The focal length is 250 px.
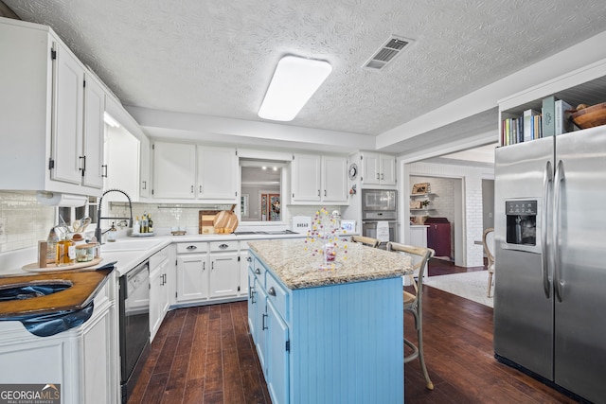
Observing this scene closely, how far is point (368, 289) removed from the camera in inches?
54.2

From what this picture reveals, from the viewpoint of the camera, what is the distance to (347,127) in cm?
366

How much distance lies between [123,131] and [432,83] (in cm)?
323

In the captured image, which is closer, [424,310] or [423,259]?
[423,259]

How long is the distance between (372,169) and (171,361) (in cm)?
358

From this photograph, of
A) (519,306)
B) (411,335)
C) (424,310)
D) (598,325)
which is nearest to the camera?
(598,325)

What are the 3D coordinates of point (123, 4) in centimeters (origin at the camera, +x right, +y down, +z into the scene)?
(-103, -114, 146)

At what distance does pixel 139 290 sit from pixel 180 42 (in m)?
1.84

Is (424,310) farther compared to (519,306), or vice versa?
(424,310)

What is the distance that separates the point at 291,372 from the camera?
4.07 ft

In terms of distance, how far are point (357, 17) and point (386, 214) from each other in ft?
10.5

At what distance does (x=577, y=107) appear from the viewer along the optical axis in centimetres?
194

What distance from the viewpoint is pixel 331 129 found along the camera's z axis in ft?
12.2

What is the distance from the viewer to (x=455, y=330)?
2625 millimetres

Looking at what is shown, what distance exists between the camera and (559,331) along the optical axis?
5.70 feet

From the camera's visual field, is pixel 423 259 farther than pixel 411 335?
No

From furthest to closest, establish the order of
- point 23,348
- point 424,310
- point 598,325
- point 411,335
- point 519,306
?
point 424,310
point 411,335
point 519,306
point 598,325
point 23,348

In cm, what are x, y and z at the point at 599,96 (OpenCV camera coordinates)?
(217, -77, 185)

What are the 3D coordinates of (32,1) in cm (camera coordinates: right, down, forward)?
(-153, -114, 144)

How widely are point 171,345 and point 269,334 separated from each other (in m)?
1.30

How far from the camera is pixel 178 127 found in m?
3.04

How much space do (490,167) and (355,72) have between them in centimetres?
511

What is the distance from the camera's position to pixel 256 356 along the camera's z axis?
7.20 ft
